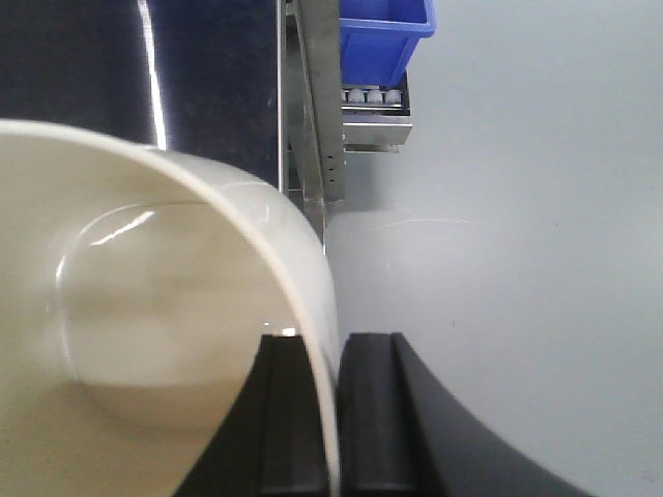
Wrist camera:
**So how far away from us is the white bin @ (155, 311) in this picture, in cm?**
~17.5 cm

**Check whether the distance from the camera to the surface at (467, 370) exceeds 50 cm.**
Yes

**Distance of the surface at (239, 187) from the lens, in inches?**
~4.7 in

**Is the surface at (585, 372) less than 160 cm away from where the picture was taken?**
Yes

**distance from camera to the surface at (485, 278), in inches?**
~42.3 in

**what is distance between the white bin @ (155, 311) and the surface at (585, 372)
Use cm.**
~103.6 cm

